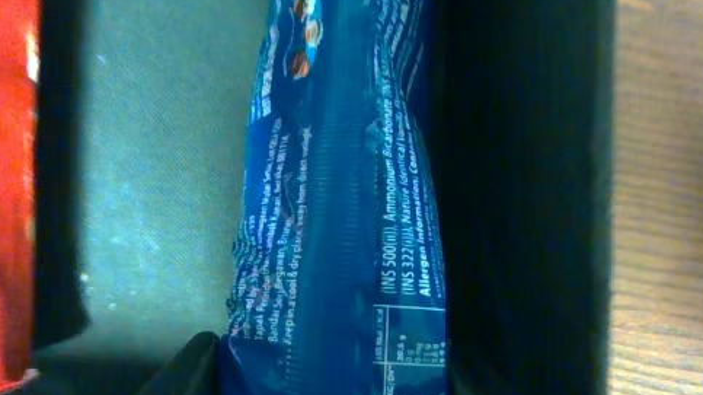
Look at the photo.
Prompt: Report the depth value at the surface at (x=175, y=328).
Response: Somewhere near 0.137 m.

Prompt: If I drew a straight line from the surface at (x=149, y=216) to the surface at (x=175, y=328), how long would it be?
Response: Looks like 0.034 m.

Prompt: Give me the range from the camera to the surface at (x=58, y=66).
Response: The surface at (x=58, y=66) sits about 0.133 m away.

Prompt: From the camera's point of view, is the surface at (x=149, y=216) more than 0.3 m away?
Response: no

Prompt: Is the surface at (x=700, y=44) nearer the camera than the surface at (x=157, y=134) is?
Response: no

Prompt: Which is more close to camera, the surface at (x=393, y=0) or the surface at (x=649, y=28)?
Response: That's the surface at (x=393, y=0).

